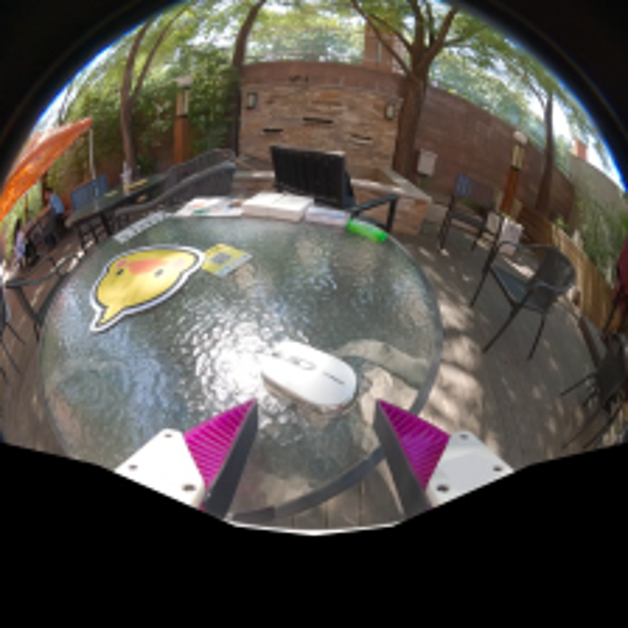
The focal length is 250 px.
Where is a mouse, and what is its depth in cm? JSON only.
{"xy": [309, 374], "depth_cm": 23.0}
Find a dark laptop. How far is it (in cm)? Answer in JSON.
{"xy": [312, 180], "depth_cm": 100.2}
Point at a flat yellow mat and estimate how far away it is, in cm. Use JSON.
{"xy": [141, 284], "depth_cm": 33.3}
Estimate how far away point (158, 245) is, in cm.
43.1
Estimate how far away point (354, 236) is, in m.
0.52
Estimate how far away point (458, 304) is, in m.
1.62
